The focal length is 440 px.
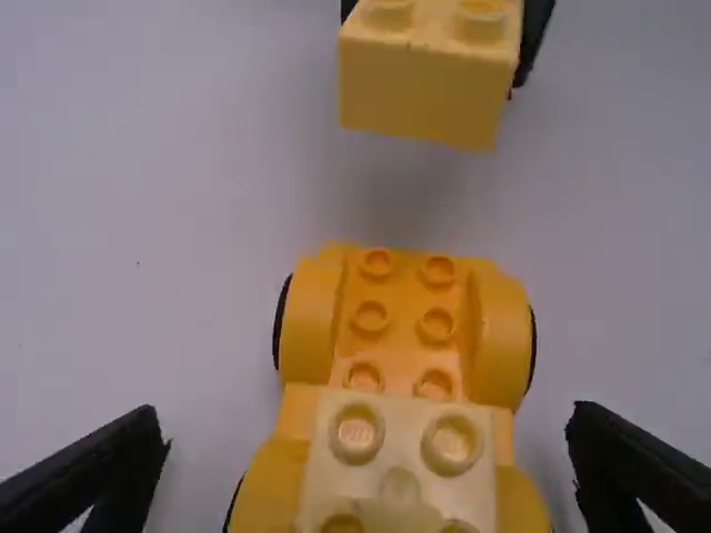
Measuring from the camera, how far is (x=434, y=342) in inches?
4.15

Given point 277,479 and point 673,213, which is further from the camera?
point 673,213

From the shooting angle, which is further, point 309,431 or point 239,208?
point 239,208

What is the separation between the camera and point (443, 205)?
0.161 meters

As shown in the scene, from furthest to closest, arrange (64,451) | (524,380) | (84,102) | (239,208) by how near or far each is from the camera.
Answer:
(84,102) → (239,208) → (524,380) → (64,451)

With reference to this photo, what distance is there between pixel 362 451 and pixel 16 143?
7.58 inches

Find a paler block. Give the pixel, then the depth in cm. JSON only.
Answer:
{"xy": [400, 471], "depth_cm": 7.4}

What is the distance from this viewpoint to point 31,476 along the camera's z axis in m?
0.063

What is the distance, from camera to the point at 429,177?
17.0 cm

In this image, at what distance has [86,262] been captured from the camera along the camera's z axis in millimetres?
143

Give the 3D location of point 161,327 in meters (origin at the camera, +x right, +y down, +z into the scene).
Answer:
(-0.061, 0.017, 0.130)

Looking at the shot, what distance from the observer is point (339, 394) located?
0.083 m

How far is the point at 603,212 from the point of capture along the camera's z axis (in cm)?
16.2

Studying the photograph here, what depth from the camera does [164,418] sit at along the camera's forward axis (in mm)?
115

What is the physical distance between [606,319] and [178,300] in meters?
0.135

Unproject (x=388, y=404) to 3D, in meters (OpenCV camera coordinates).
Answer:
(0.004, 0.025, 0.082)

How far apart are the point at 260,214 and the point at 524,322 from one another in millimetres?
99

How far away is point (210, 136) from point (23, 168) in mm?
72
